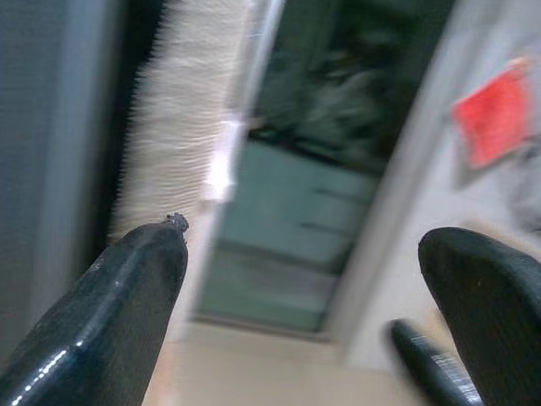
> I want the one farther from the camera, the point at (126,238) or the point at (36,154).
point at (36,154)
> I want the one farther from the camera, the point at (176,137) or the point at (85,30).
point at (176,137)
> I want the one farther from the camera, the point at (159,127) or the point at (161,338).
point at (159,127)
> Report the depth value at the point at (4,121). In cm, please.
11.4
